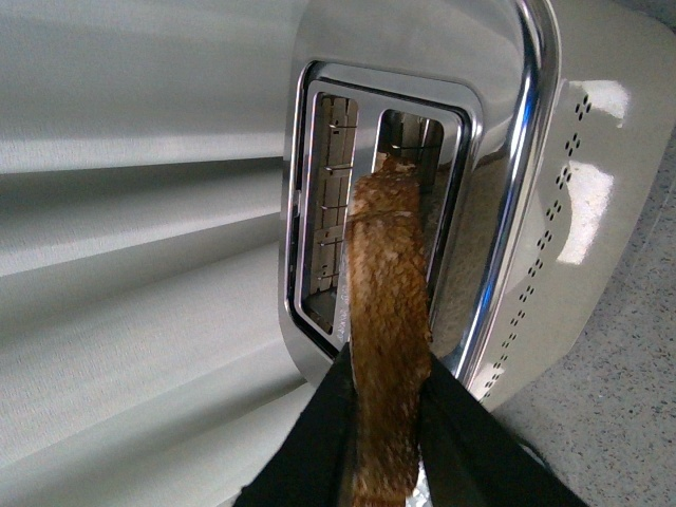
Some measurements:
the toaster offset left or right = 0.055 m right
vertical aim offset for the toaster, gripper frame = 0.043 m up
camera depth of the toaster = 0.138 m
